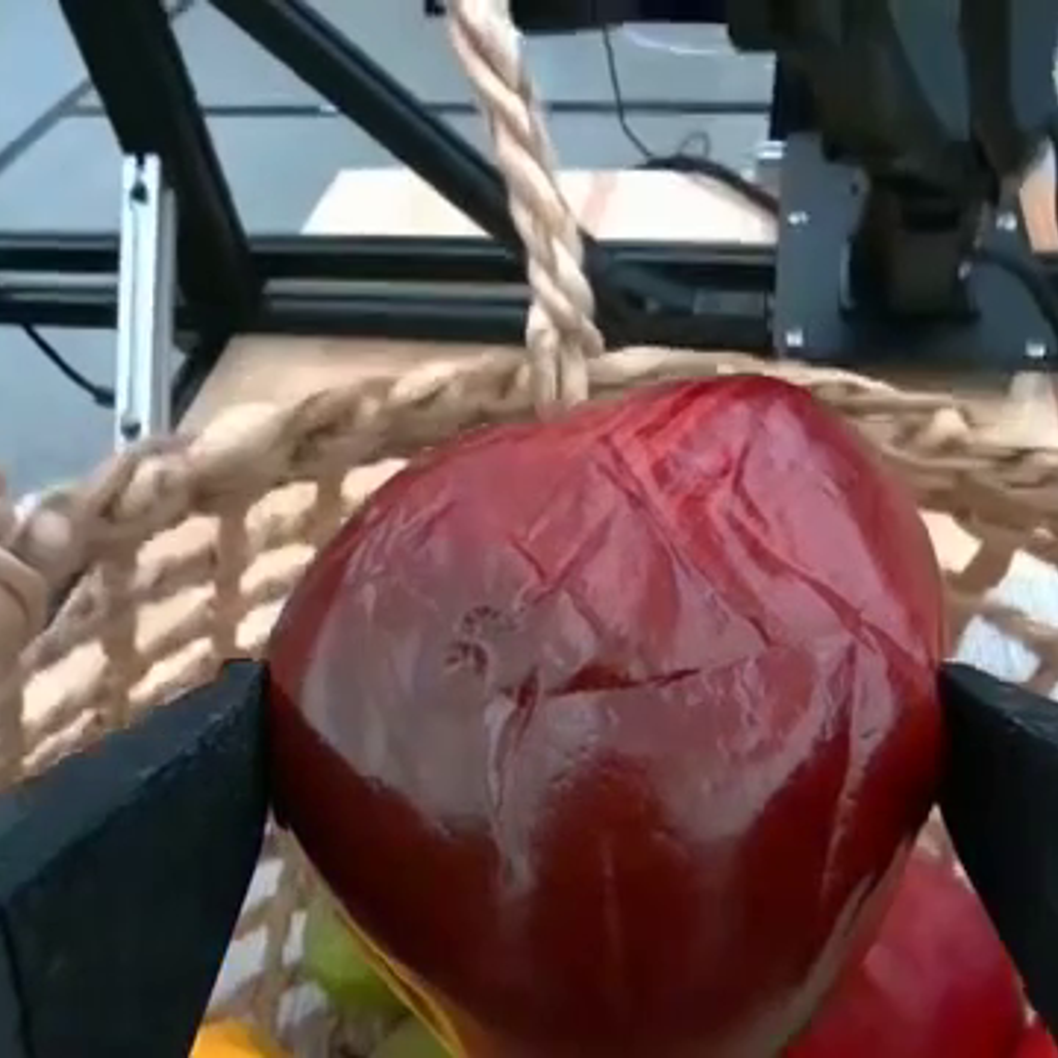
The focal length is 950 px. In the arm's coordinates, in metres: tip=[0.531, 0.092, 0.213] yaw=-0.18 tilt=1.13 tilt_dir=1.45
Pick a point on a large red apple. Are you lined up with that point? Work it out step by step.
Large red apple: pixel (603, 650)
Where the gripper would land if lowered straight down: (618, 698)
Error right in the picture ≈ -0.001 m
Error up in the picture ≈ -0.010 m (as if seen from straight overhead; perspective puts the point's pixel above the landing spot)
Picture right, in the arm's axes = (cos(yaw), sin(yaw)) = (cos(-0.18), sin(-0.18)) = (0.984, -0.179)
Picture up, in the arm's axes = (-sin(yaw), cos(yaw)) = (0.179, 0.984)
Move = error right · picture right + error up · picture up = -0.001 · (0.984, -0.179) + (-0.010) · (0.179, 0.984) = (-0.003, -0.010) m
Target = tip + move = (0.531, 0.092) + (-0.003, -0.010) = (0.528, 0.082) m
Distance to move = √((-0.003)² + (-0.010)²) = 0.010 m
Lined up (within 0.02 m)? 0.010 < 0.02, so yes
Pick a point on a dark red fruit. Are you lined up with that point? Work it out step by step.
Dark red fruit: pixel (924, 1003)
Where the gripper would land if lowered straight down: (618, 698)
Error right in the picture ≈ 0.060 m
Error up in the picture ≈ 0.005 m (as if seen from straight overhead; perspective puts the point's pixel below the landing spot)
Picture right, in the arm's axes = (cos(yaw), sin(yaw)) = (cos(-0.18), sin(-0.18)) = (0.984, -0.179)
Picture up, in the arm's axes = (-sin(yaw), cos(yaw)) = (0.179, 0.984)
Move = error right · picture right + error up · picture up = 0.060 · (0.984, -0.179) + 0.005 · (0.179, 0.984) = (0.060, -0.006) m
Target = tip + move = (0.531, 0.092) + (0.060, -0.006) = (0.591, 0.086) m
Distance to move = √(0.060² + (-0.006)²) = 0.060 m
Lined up (within 0.02 m)? 0.060 ≥ 0.02, so no
